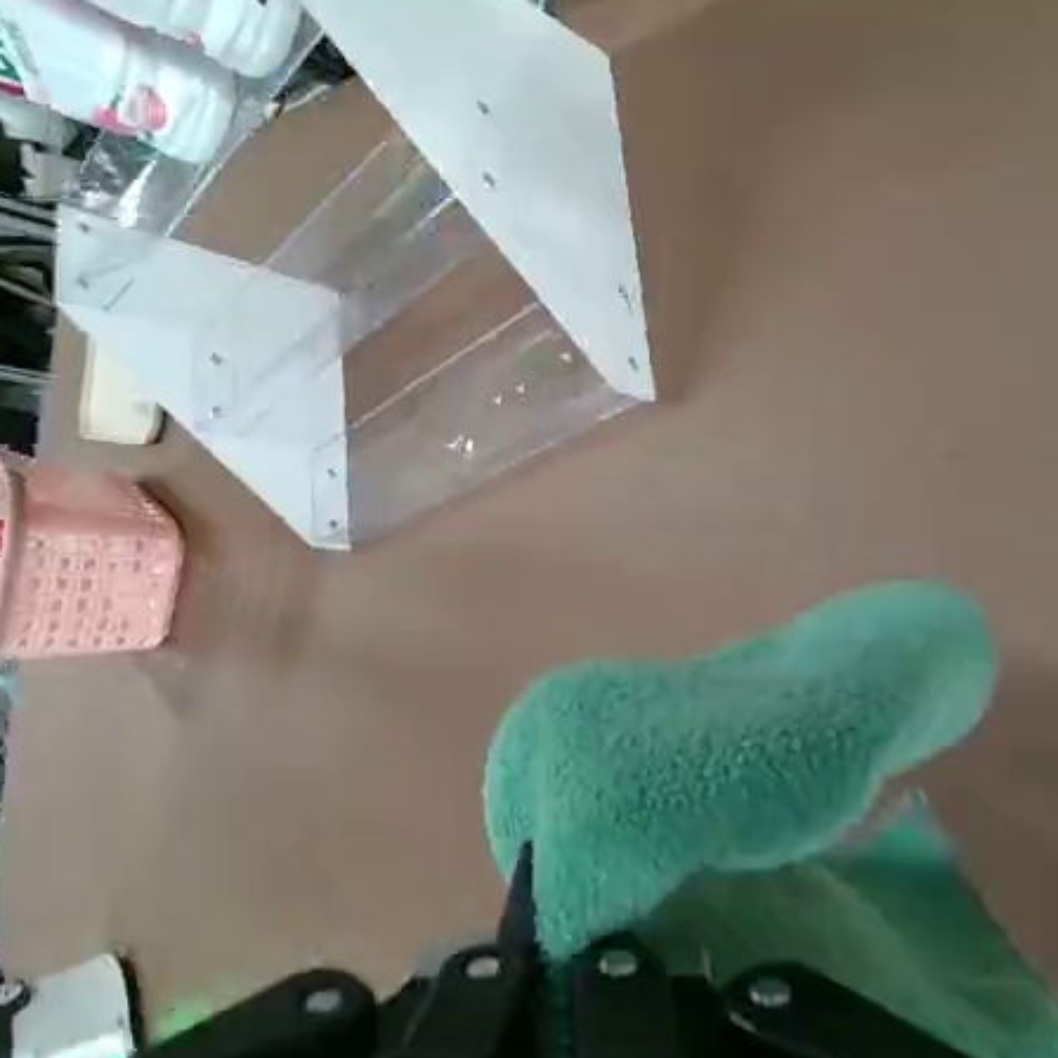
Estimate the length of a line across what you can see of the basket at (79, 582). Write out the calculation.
Real span ≈ 20.2 cm
Opposite edges: (48, 655), (74, 473)
Span in pixels = √((74 − 48)² + (655 − 473)²) = 184 px
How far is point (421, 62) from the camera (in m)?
0.445
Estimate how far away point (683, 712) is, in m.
0.136
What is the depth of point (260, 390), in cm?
71.5
